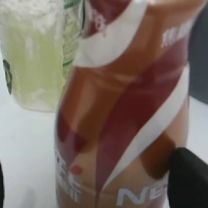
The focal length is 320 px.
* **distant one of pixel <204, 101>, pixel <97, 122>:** Pixel <204, 101>.
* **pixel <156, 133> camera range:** 106 mm.
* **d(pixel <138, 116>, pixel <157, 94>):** 9 mm.
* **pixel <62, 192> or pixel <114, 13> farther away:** Pixel <62, 192>.
